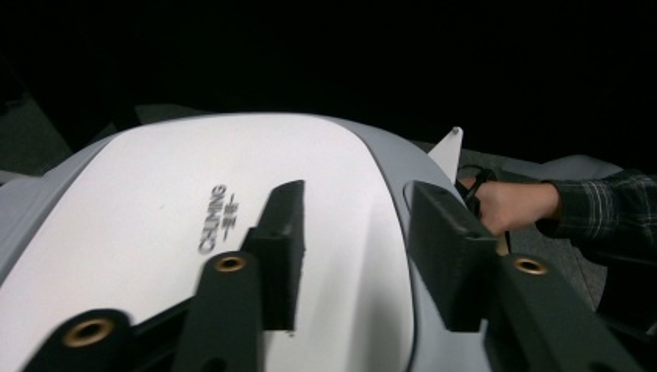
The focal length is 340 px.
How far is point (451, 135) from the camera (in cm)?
33.8
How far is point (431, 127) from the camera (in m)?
1.454
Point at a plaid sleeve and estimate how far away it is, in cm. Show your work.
Position in the image: (606, 210)
Opposite edges: (596, 244), (600, 181)
Size in the image = sqrt((600 - 596)**2 + (244 - 181)**2) = 63 px
Real size ~ 7.5 cm
Distance from the camera = focal length * real size / size in the image = 340 * 7.5 / 63 = 40.5 cm
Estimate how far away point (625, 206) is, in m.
0.372
